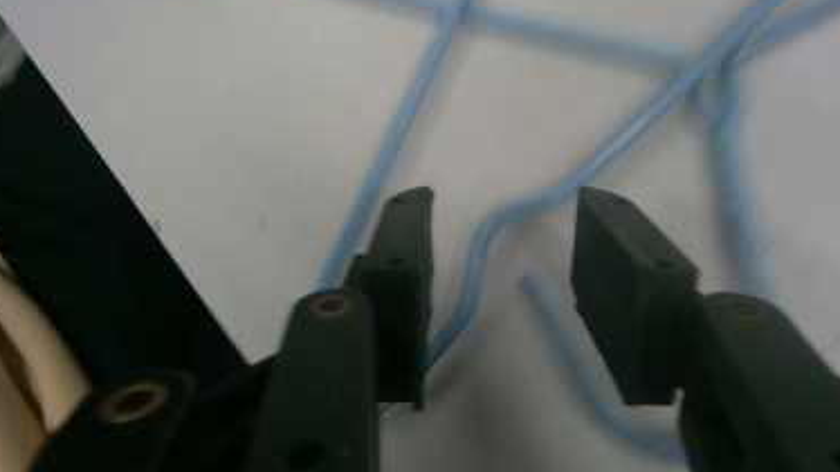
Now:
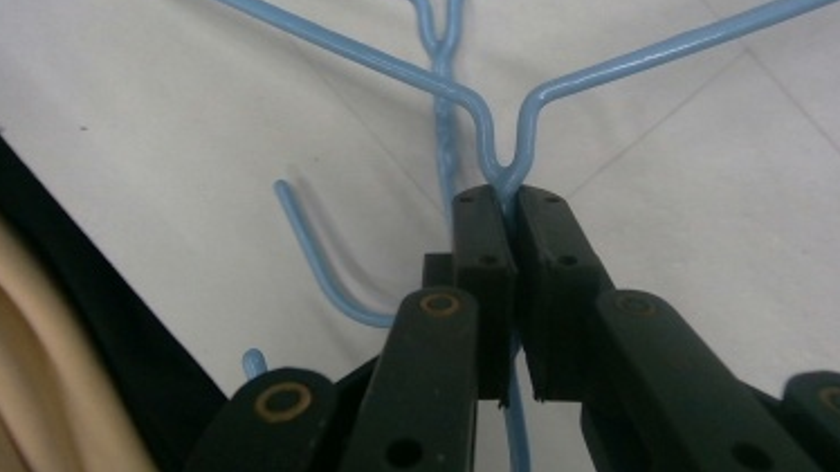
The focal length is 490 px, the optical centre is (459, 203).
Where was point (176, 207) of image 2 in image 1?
hidden
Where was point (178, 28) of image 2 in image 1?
[383, 126]
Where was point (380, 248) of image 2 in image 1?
hidden
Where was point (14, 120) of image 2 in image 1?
[175, 223]
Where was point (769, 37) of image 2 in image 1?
out of view
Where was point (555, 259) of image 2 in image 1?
on the gripper
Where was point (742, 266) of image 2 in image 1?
out of view
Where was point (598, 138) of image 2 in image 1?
out of view
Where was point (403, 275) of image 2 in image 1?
hidden
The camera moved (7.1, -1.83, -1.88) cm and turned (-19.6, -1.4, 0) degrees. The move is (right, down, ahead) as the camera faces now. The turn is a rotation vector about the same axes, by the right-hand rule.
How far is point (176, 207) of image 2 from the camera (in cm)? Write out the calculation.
Same point in image 1: hidden, so can't triangulate
Estimated depth ≈ 16.9 cm
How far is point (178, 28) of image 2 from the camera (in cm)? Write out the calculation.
Same point in image 1: (383, 126)
Lens distortion: small
Without the rotation = (383, 126) rotated by (19.6, 1.4, 0) degrees = (387, -63)
Shift in x = 387 − 178 = 209 px
Pixels from centre = 387 − 459 = -72 px
Depth = (focal length × move right − pixels from centre × move ahead) ÷ shift = (490 × 7.1 − (-72) × (-1.88)) ÷ 209 = (3479 − 135.36) ÷ 209 = 3343.64 ÷ 209 = 16.0 cm
